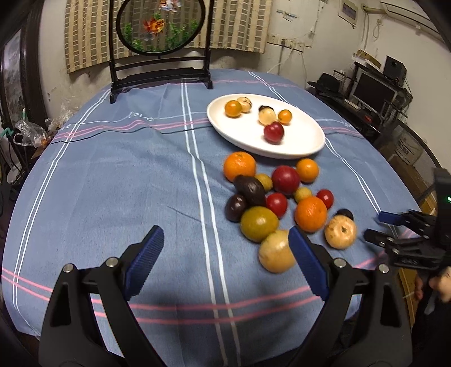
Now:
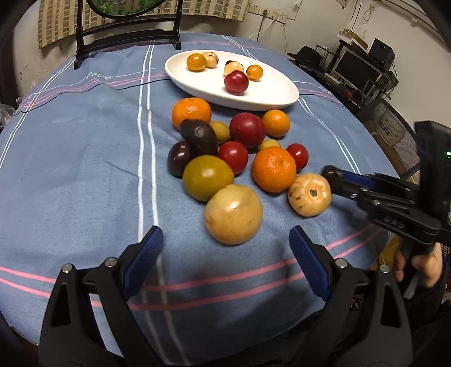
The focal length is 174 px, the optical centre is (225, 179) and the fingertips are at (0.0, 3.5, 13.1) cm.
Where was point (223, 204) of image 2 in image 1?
[274, 245]
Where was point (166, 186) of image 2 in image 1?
[225, 230]
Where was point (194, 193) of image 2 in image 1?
[249, 235]
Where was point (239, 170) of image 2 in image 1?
[281, 214]
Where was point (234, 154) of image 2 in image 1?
[278, 203]
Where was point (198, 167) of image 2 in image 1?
[253, 217]
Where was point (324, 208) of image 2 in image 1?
[351, 241]
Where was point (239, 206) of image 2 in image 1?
[285, 246]
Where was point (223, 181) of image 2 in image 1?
[273, 228]
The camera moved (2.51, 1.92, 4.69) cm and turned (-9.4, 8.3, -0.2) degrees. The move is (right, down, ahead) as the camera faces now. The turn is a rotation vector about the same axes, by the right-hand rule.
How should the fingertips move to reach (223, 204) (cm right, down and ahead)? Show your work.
In image 1: (274, 245)
Lens distortion: too large to triangulate
Depth ≈ 11.6 cm
Right of the camera = (x - centre x) × depth / focal length = (223 - 225) × 11.6 / 174 = -0.1 cm
Down from the camera = (y - centre y) × depth / focal length = (204 - 179) × 11.6 / 174 = 1.7 cm
From the fingertips = (right, down, depth) - fingertips = (-0.1, 1.7, 11.6) - (0.0, 3.5, 13.1) = (-0.1, -1.8, -1.5) cm
Between the fingers? no
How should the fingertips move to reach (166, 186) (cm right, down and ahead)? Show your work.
In image 1: (225, 230)
Lens distortion: too large to triangulate
Depth ≈ 14.9 cm
Right of the camera ≈ -5.3 cm
Down from the camera ≈ 0.6 cm
From the fingertips = (right, down, depth) - fingertips = (-5.3, 0.6, 14.9) - (0.0, 3.5, 13.1) = (-5.3, -2.9, 1.8) cm
Between the fingers? no
